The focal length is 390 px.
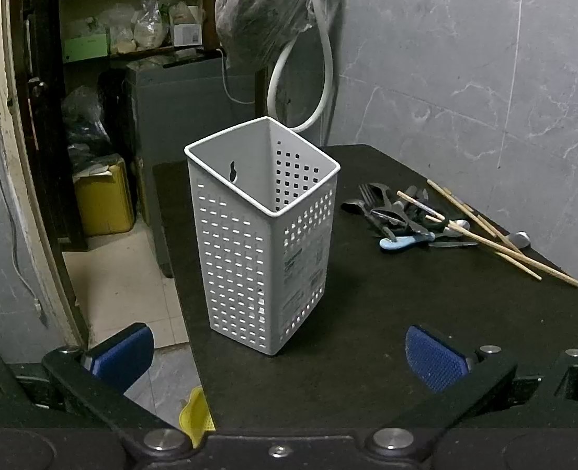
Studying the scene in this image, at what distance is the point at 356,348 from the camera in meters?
0.341

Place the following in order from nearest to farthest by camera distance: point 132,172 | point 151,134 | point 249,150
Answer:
1. point 249,150
2. point 151,134
3. point 132,172

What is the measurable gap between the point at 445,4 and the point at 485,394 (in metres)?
0.685

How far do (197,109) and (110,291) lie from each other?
0.824 meters

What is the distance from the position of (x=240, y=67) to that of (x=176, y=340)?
92.2 centimetres

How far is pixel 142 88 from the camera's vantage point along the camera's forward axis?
1199 millimetres

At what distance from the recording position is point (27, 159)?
86.3cm

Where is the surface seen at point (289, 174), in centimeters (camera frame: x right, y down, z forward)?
(0.0, -5.8, 37.3)

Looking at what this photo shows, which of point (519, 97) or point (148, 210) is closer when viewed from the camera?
point (519, 97)

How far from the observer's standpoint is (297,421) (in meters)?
0.273

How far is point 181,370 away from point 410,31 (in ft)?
3.778

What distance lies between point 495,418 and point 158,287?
5.242 ft

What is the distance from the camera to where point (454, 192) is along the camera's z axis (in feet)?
2.133

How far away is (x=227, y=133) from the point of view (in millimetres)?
315

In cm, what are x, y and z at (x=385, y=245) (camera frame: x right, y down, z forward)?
(11.9, 1.3, 47.7)

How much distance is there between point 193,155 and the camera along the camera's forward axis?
0.893ft

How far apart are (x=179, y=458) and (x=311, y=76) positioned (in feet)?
3.309

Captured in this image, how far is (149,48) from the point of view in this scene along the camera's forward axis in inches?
73.73

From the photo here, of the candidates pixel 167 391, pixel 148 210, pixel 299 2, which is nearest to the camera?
pixel 299 2

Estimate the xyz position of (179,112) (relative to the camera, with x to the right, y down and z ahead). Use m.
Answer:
(-0.379, -0.422, 1.272)

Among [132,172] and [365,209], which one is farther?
[132,172]

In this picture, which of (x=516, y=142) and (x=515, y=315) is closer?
(x=515, y=315)

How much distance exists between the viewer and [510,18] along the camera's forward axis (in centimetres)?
44.1
